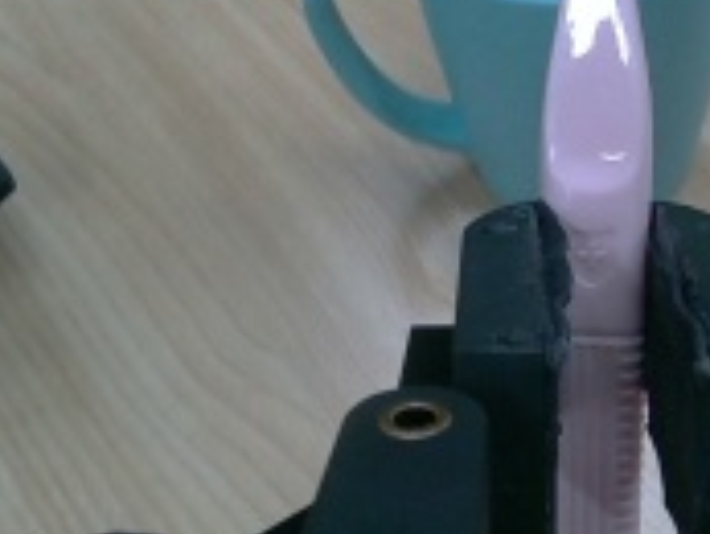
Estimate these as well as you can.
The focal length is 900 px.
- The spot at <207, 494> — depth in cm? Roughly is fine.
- 26 cm
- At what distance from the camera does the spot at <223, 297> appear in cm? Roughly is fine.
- 29 cm
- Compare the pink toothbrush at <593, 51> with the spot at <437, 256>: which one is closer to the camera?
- the pink toothbrush at <593, 51>
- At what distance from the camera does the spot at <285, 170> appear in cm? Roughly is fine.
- 32 cm
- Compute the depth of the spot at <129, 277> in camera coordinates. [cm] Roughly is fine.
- 30 cm
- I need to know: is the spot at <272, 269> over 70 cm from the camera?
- no
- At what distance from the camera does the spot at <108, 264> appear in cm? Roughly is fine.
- 31 cm
